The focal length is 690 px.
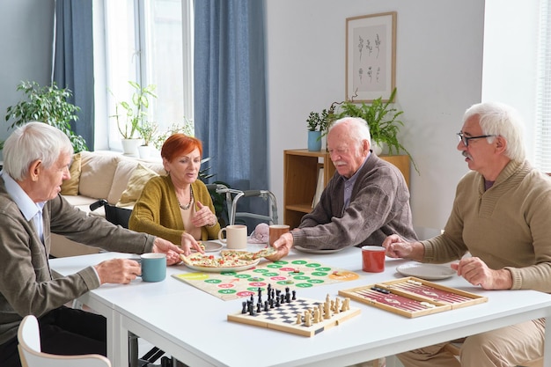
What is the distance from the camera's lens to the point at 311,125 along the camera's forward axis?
4477 millimetres

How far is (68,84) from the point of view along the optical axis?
303 inches

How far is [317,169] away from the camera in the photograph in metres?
4.66

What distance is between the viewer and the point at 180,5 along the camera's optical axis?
6.48 m

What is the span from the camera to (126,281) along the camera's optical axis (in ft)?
7.27

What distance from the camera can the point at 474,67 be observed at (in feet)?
12.3

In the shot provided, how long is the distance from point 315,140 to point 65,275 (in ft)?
7.68

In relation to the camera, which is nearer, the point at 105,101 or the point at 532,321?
the point at 532,321

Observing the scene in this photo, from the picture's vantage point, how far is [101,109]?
25.3 feet

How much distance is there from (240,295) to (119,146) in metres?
5.81

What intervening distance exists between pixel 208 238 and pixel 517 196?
55.0 inches

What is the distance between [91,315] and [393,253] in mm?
1131

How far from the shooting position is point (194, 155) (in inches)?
124

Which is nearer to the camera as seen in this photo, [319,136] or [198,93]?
[319,136]

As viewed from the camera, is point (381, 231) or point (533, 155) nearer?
point (381, 231)

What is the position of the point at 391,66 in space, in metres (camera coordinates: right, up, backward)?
(0.71, 0.72, -4.24)

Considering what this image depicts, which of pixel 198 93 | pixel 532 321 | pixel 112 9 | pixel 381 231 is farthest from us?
pixel 112 9

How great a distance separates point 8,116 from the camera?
7043 mm

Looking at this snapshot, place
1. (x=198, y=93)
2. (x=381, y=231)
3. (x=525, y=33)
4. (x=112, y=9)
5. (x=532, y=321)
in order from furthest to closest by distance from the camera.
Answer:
(x=112, y=9) > (x=198, y=93) > (x=525, y=33) > (x=381, y=231) > (x=532, y=321)

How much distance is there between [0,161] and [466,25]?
551 cm

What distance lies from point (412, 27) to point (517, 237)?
1.96 meters

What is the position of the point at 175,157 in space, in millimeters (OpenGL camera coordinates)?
(-452, 115, -3133)

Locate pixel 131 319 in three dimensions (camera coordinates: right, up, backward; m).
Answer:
(-0.41, -0.38, -1.95)
